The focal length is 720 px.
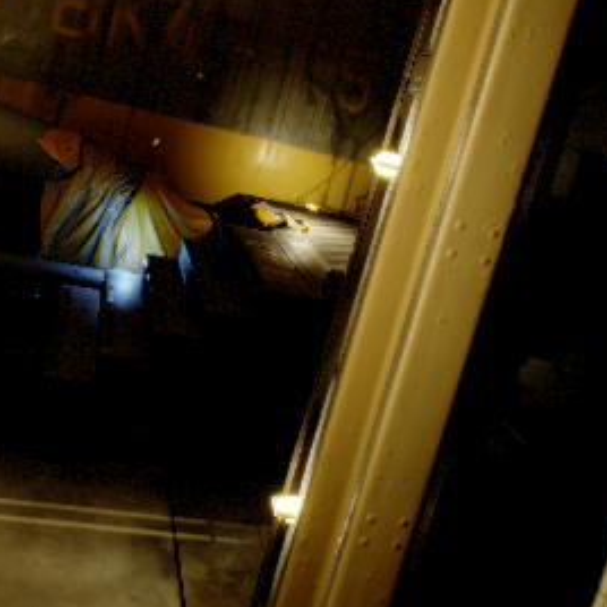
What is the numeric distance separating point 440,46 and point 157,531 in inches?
134

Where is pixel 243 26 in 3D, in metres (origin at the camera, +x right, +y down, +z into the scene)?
(-0.77, -3.55, 8.69)

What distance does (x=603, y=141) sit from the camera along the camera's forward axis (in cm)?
305

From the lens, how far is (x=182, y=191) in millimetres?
9290

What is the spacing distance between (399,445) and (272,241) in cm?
478

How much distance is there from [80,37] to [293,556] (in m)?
7.02

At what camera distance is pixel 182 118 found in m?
8.94

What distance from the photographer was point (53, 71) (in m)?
8.34

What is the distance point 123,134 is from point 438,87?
22.3 ft

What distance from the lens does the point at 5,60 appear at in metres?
8.15

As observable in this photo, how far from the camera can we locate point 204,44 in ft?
28.4

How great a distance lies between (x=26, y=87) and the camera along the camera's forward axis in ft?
27.3

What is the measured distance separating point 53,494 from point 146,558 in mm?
739

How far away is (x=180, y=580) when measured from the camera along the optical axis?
14.6ft

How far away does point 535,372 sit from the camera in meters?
6.52

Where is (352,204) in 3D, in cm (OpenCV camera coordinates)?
(66, -142, 995)

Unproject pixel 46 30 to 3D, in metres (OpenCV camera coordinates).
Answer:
(-3.11, -3.30, 8.14)
